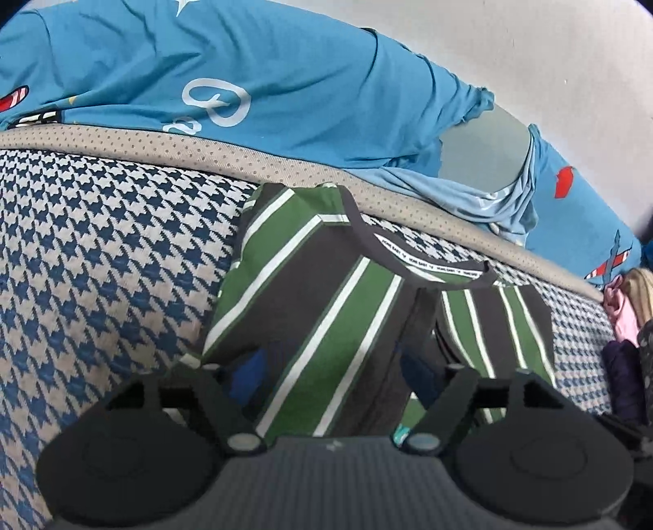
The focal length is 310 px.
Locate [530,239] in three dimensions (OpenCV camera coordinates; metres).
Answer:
(0.305, -0.065, 0.398)

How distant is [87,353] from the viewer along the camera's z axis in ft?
0.426

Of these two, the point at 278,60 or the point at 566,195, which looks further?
the point at 566,195

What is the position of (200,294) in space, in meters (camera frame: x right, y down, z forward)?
(-0.086, 0.009, 0.185)

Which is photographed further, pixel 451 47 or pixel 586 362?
pixel 586 362

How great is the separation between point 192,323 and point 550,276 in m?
0.501

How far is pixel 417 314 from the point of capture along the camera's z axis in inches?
9.24

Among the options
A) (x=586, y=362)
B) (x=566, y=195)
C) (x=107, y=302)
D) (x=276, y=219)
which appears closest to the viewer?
(x=107, y=302)

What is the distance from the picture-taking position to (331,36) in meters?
0.223

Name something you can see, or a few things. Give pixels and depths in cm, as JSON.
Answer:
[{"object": "folded sleeve", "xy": [496, 326], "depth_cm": 25.6}]

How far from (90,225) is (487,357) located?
34.6cm

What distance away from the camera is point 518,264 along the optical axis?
373 mm

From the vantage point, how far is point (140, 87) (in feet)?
0.678

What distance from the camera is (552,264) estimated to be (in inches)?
16.47

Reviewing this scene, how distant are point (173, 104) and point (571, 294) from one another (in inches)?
25.36

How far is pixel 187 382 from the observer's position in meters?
0.083

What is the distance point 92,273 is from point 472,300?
30.7cm

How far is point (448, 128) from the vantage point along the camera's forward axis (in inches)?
11.43
